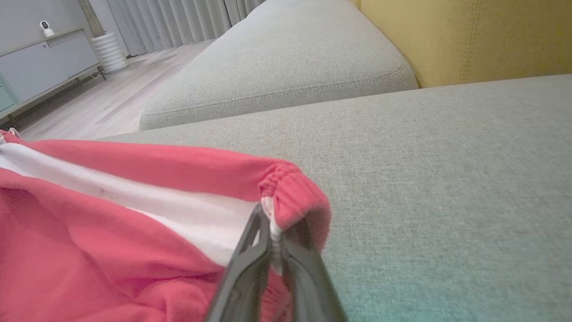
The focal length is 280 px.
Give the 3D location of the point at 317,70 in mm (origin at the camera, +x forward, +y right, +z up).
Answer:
(514, 56, 160)

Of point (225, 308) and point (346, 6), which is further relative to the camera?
point (346, 6)

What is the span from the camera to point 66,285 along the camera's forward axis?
0.122 meters

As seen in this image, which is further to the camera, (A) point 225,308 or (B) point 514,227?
(B) point 514,227

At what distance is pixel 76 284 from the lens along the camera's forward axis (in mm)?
123

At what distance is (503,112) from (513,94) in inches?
1.97

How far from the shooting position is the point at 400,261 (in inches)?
4.95

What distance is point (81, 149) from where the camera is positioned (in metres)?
0.165

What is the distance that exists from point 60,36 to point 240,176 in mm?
3123

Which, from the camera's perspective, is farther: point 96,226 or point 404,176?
point 404,176

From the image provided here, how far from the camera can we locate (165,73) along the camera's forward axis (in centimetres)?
245.8

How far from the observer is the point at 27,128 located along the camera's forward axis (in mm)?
1931

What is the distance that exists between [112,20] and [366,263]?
439.2cm

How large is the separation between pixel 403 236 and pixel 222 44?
2.808ft

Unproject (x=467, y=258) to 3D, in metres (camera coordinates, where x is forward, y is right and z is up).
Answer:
(0.122, 0.081, -0.043)

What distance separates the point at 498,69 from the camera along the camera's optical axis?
0.401 metres

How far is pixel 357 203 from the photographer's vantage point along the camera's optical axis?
161mm
